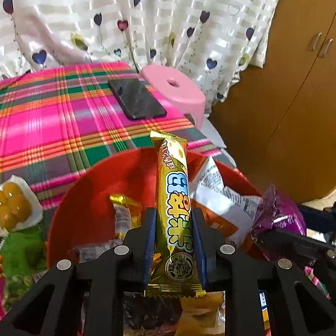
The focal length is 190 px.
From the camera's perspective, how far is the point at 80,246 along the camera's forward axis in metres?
0.154

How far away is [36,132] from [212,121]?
97.6 cm

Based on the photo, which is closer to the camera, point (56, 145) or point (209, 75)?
point (56, 145)

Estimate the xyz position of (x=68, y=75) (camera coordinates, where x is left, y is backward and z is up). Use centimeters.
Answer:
(25.0, -38.8, 22.9)

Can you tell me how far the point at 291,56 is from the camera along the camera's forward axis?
0.589 m

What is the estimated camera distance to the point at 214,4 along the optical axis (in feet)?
1.737

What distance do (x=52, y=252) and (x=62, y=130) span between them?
0.208 m

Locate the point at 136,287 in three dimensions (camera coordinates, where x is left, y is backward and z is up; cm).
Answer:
(1.3, -6.7, -4.9)

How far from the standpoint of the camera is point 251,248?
147 millimetres

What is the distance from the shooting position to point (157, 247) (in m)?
0.103

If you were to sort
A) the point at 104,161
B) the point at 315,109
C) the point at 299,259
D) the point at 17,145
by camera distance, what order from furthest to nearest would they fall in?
the point at 315,109 > the point at 17,145 > the point at 104,161 > the point at 299,259

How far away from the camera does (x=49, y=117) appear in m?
0.272

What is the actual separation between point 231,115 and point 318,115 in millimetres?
476

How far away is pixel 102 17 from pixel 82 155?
1.627ft

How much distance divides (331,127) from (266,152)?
0.362 metres

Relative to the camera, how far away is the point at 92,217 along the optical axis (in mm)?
178

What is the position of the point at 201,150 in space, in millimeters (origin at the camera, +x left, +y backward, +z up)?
(-53, -306, 28)

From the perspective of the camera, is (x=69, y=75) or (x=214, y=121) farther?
(x=214, y=121)

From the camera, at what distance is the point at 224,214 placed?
0.503 ft

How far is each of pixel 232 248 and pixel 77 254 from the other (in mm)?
137

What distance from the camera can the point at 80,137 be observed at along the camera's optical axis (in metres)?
0.260

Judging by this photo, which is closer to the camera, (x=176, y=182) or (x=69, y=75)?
(x=176, y=182)

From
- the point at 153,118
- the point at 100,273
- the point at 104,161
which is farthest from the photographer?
the point at 153,118
